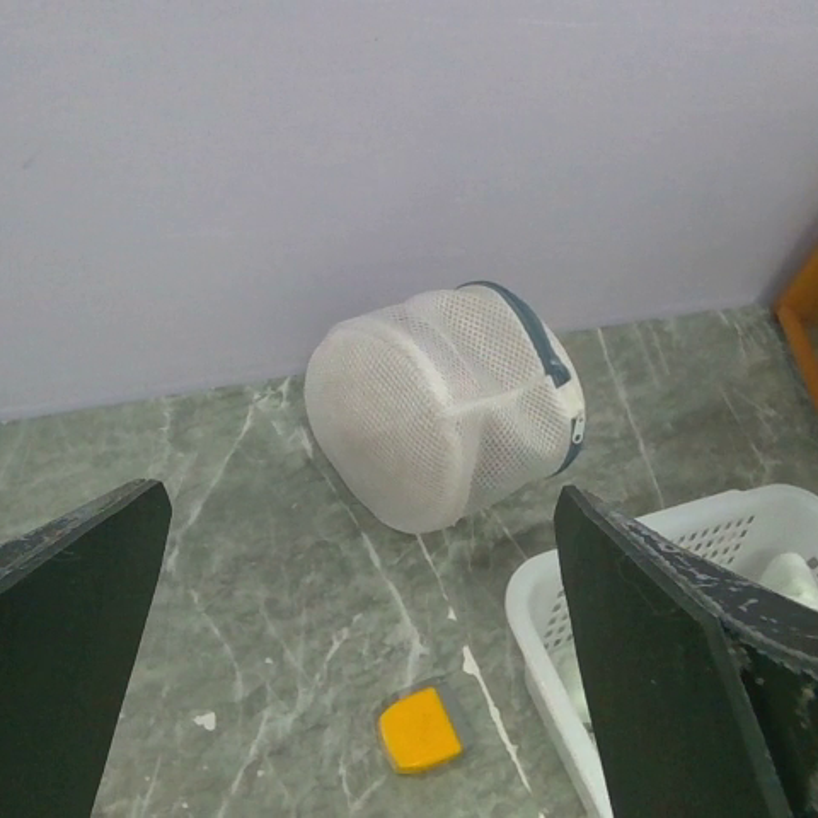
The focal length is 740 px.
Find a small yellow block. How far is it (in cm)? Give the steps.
Location: (420, 740)
Opposite edges: (402, 699), (433, 767)
Apparent size = √((433 - 402)² + (767 - 699)²) = 75 px
Physical size ≈ 4.3 cm
Distance from the camera = focal length · physical size / apparent size = 740 · 4.3 / 75 = 42.4 cm
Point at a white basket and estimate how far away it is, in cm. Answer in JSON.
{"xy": [740, 527], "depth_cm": 51.1}
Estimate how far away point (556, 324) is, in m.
0.734
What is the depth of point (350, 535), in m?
0.556
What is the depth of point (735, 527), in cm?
50.8
